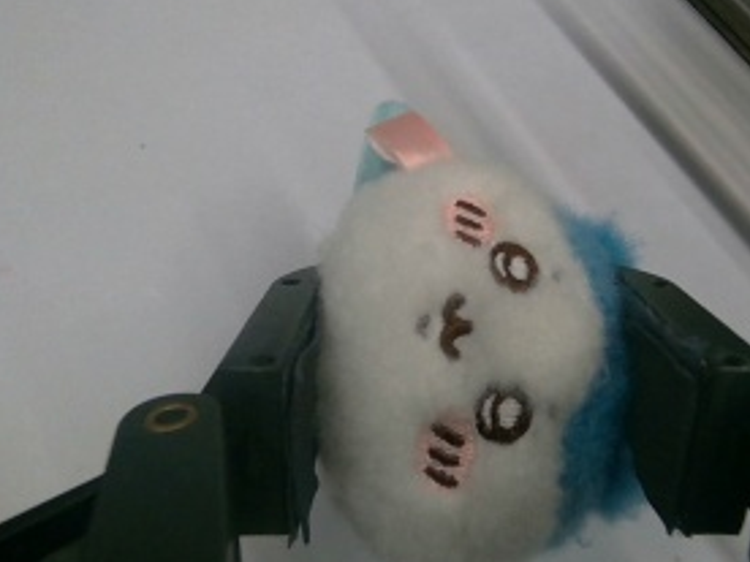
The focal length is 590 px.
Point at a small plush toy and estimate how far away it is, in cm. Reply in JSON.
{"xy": [471, 381], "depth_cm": 6.6}
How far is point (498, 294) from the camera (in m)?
0.07
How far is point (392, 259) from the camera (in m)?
0.07
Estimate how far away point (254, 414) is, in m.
0.07
